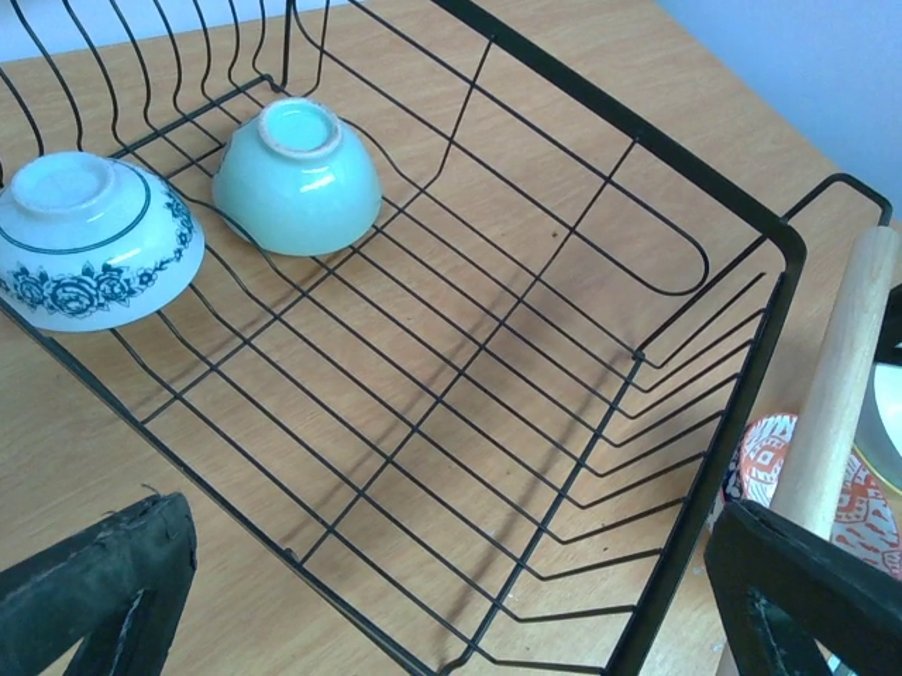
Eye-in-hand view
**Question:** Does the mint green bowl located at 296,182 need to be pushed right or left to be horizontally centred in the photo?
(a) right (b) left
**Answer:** a

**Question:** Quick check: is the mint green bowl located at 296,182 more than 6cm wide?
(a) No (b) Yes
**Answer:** b

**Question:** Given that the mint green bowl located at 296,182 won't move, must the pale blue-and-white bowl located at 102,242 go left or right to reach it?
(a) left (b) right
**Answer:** b

